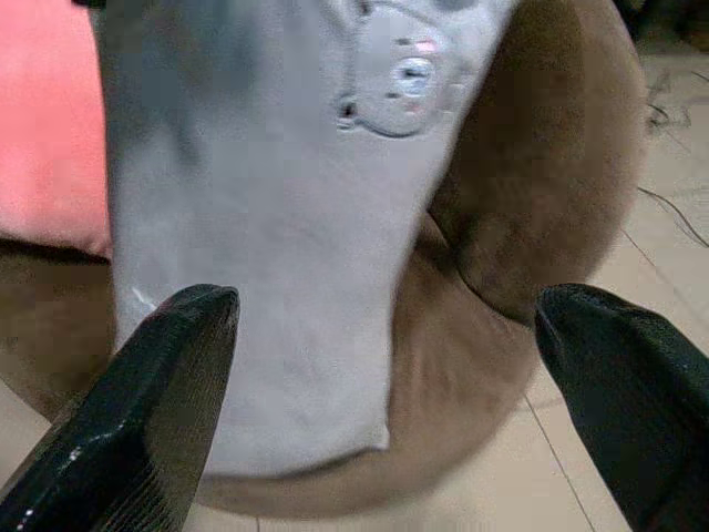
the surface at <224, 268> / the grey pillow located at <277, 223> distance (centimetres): 4.5
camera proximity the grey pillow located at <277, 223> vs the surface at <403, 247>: grey pillow located at <277, 223>
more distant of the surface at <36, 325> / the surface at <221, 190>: surface at <36, 325>
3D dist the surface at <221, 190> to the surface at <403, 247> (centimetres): 13.6
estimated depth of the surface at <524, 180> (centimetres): 43.5
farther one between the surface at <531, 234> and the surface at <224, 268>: surface at <531, 234>
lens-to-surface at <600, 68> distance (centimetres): 41.5
